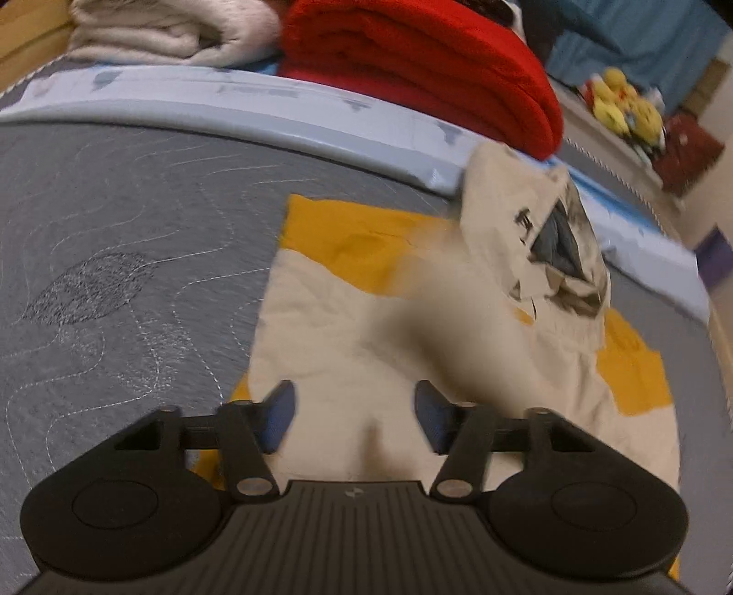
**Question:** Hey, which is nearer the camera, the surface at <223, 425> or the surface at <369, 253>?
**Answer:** The surface at <223, 425>

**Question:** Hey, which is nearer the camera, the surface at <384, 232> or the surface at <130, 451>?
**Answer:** The surface at <130, 451>

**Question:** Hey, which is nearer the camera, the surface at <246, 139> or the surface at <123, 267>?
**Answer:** The surface at <123, 267>

